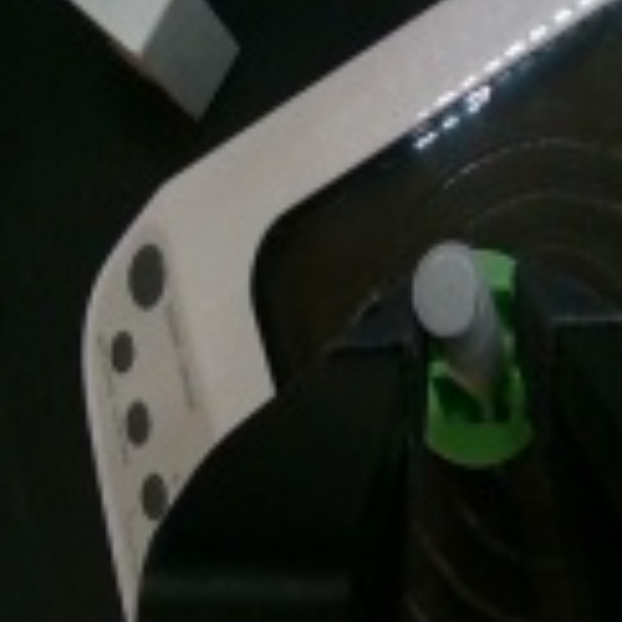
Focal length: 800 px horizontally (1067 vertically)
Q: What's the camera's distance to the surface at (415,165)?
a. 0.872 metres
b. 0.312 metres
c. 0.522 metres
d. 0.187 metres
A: d.
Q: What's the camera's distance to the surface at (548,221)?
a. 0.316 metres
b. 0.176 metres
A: b.
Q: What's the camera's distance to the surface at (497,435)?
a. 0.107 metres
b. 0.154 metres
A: b.
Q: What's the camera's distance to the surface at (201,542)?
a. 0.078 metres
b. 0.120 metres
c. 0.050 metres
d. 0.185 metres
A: a.
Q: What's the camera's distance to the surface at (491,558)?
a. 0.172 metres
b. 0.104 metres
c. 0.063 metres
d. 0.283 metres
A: a.
